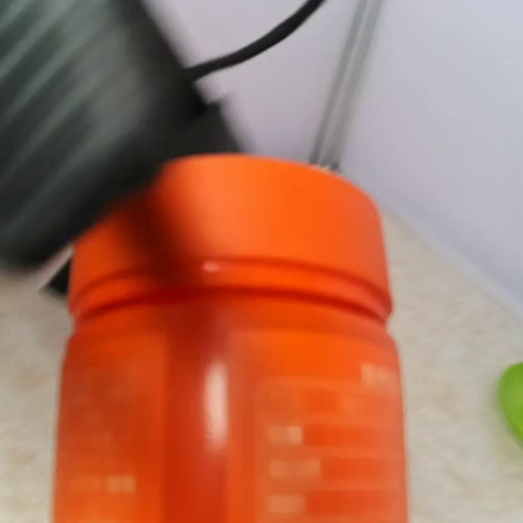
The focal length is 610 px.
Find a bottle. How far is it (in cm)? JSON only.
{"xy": [232, 398], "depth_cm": 6.5}
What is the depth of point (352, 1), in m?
0.84
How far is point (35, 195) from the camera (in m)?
0.04
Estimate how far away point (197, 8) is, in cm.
72.6
